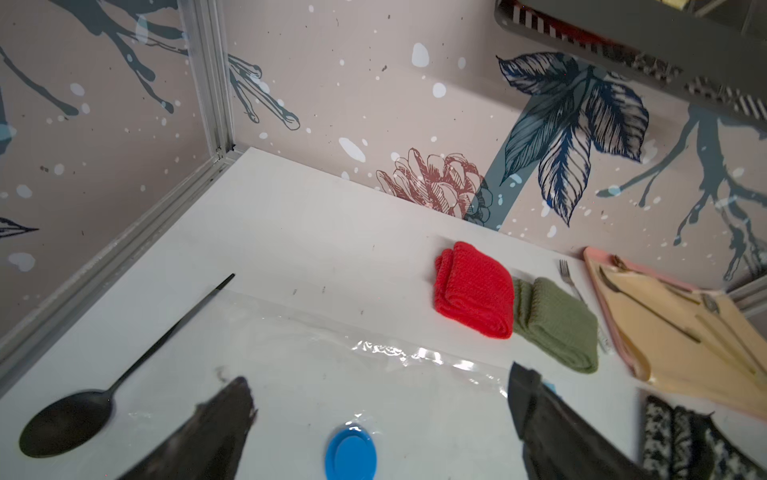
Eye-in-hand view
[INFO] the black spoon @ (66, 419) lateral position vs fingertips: left 10.9 inches
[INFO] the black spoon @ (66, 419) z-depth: 9.3 inches
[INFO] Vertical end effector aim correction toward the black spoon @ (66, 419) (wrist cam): down
